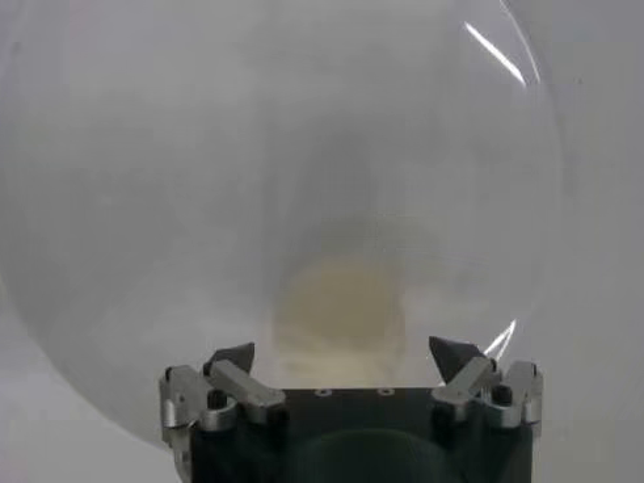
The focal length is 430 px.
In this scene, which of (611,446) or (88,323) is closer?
(88,323)

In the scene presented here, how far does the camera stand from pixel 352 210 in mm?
256

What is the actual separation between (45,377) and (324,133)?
0.668ft

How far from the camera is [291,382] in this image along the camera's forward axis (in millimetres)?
253

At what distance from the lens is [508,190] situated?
0.27m

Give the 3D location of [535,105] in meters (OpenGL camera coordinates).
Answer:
(0.133, 0.084, -0.268)

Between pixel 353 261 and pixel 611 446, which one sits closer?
pixel 353 261

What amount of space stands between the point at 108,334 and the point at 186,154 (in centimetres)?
10.5

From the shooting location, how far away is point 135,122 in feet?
0.74

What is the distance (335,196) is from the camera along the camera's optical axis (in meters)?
0.25

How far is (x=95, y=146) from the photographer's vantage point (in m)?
0.22

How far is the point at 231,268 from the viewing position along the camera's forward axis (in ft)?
0.80

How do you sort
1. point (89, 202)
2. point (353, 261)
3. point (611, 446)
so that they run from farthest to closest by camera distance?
1. point (611, 446)
2. point (353, 261)
3. point (89, 202)

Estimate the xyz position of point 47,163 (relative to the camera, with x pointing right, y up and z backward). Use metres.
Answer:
(-0.135, 0.038, -0.212)

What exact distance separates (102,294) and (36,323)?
3.4cm

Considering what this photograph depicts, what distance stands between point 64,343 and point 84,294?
0.087 feet

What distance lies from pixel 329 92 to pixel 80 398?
21.9cm

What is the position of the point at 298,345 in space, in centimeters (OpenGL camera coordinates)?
(-1.4, -6.1, -25.4)

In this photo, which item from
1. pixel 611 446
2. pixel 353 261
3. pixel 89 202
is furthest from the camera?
pixel 611 446

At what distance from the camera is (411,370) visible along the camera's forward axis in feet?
0.89

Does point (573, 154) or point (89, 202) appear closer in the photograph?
point (89, 202)

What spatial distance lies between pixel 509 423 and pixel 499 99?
0.19 m

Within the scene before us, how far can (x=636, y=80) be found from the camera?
29.3 centimetres
